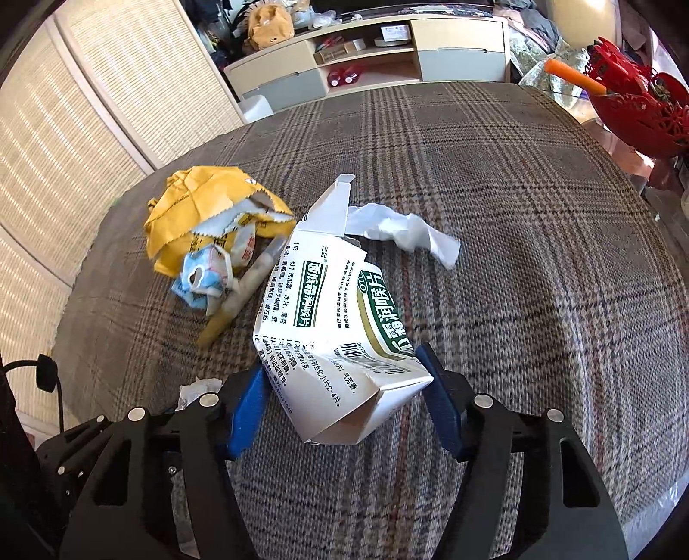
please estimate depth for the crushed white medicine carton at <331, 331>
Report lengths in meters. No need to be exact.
Roughly 0.11 meters

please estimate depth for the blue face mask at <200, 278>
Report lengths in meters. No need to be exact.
Roughly 0.15 meters

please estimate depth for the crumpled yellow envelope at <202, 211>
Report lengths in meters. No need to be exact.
Roughly 0.14 meters

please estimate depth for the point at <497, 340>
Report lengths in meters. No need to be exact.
Roughly 0.12 meters

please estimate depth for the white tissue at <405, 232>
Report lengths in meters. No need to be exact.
Roughly 0.15 meters

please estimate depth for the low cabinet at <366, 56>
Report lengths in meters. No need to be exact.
Roughly 0.95 meters

